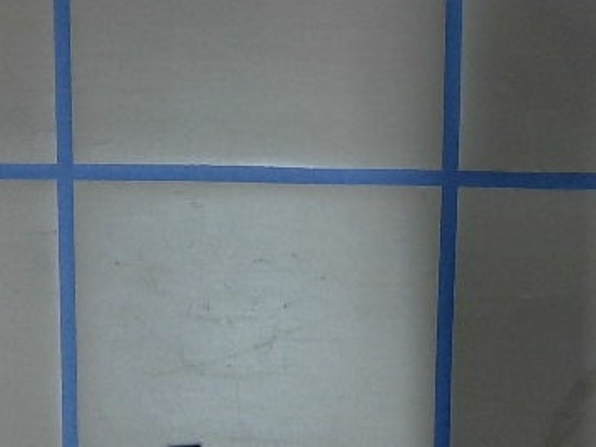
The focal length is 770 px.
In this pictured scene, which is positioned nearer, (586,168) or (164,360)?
(586,168)

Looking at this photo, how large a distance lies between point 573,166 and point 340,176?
143 mm

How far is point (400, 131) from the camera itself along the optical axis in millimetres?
468

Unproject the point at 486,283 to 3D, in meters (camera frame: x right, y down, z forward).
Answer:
(0.117, 0.038, 0.476)

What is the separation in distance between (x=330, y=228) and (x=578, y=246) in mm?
154

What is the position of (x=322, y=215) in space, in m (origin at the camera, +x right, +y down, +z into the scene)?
(0.015, -0.005, 0.482)

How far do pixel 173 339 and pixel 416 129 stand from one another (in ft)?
0.664

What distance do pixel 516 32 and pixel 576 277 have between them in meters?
0.155

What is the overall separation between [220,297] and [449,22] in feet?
0.727

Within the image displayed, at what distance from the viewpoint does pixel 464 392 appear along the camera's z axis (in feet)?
1.604

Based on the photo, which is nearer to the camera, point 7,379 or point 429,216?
point 429,216

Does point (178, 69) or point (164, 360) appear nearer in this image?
point (178, 69)

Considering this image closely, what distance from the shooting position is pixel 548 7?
0.445 metres

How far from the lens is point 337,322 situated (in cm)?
49.2

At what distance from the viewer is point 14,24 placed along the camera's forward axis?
0.487 m

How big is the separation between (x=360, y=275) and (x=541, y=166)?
0.130 meters

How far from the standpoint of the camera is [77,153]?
1.623ft

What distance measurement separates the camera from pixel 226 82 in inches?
18.74

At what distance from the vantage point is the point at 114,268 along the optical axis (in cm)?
50.4

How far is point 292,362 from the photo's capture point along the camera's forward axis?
0.500 m

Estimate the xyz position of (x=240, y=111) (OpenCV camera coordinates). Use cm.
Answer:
(-3.5, -6.9, 47.8)
